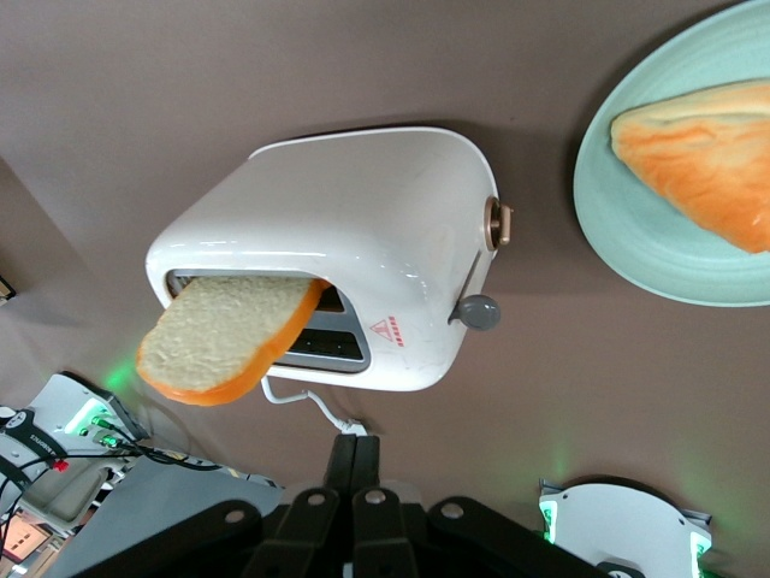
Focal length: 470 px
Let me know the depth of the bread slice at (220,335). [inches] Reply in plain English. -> Roughly 10.8 in from the viewpoint.
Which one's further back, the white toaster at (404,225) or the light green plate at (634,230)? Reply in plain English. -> The light green plate lies farther out.
